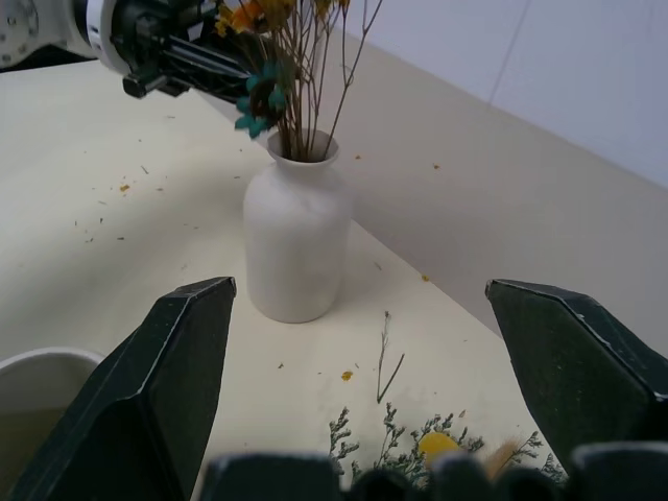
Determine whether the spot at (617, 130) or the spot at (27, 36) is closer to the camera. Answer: That would be the spot at (27, 36).
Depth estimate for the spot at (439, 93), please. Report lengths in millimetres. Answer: Close to 710 mm.
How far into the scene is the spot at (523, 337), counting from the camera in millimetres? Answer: 87 mm.
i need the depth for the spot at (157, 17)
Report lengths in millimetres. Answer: Depth: 236 mm.
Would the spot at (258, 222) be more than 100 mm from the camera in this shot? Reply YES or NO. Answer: YES.
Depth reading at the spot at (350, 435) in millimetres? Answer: The depth is 271 mm.
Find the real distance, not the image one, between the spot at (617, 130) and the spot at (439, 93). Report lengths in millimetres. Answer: Best guess: 274 mm.
